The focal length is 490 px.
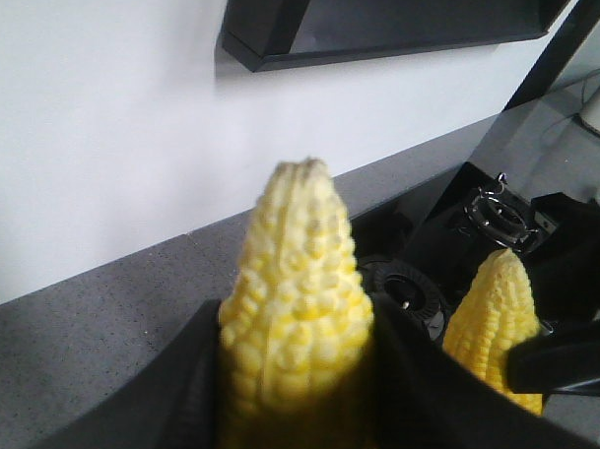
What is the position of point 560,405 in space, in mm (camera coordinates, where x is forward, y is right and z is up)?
(699, 363, -252)

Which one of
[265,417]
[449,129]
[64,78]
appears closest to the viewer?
[265,417]

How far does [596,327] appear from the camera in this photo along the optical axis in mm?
209

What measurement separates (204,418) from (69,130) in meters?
0.408

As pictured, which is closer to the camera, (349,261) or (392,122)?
(349,261)

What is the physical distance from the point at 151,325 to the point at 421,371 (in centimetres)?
51.8

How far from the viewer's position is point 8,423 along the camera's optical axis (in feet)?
1.439

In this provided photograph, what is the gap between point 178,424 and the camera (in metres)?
0.074

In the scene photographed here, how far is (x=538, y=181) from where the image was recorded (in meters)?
1.201

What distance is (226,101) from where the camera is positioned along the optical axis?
0.560 m

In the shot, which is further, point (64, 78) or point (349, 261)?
point (64, 78)

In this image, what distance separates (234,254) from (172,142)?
0.199 metres

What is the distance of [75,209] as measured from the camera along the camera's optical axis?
50.3cm

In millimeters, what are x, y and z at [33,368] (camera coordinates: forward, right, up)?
(480, -260, -141)

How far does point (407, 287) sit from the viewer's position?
724mm

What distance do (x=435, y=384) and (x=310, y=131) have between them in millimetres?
689

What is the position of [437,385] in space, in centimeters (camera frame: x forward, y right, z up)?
(7.9, 2.2, -2.6)

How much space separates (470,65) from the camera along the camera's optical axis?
3.407 feet

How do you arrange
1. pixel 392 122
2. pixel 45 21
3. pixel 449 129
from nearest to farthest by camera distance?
pixel 45 21, pixel 392 122, pixel 449 129

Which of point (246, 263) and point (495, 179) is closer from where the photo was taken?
point (246, 263)

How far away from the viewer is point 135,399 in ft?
0.256

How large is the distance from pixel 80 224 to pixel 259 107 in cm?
25.4

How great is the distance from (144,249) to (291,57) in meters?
0.319
